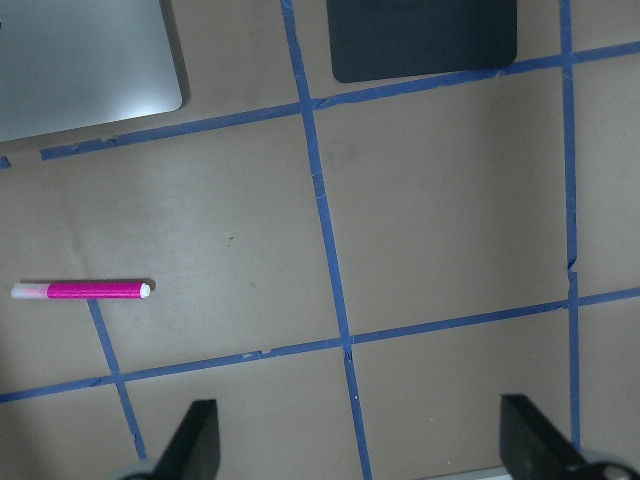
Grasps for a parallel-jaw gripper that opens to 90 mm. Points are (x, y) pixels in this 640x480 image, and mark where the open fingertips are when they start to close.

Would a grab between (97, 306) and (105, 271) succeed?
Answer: Yes

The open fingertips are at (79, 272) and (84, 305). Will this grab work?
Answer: Yes

